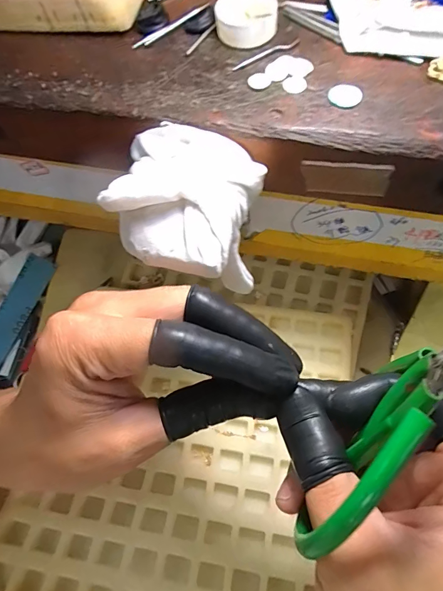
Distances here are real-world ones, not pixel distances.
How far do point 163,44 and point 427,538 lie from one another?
260 mm

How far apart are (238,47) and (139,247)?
0.121 meters

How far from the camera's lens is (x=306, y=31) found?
7.72 inches

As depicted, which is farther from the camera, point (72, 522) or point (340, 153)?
point (72, 522)

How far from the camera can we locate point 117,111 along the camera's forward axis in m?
0.187

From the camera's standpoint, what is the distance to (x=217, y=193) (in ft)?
0.571

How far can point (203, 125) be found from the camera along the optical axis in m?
0.178

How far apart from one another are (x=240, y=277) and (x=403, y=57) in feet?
0.467

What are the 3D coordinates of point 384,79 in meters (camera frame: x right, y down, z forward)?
(0.082, -0.108, 0.178)

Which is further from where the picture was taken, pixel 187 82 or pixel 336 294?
pixel 336 294

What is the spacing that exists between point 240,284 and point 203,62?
122 millimetres

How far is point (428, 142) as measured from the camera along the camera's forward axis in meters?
0.160

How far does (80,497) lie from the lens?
0.286 metres

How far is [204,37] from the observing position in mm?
203

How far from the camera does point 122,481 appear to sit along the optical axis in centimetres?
28.9

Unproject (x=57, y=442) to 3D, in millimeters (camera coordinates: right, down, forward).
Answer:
(-66, 59, 150)

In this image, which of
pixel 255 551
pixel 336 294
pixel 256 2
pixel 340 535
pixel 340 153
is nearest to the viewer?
pixel 340 535

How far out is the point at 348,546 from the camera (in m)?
0.117

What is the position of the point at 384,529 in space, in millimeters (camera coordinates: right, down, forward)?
(57, 82, 123)

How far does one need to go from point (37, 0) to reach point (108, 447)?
23.0 cm

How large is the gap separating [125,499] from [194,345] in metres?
0.209

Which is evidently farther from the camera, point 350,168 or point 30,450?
point 350,168

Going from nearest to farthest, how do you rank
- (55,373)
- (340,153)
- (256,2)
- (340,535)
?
(340,535), (55,373), (340,153), (256,2)
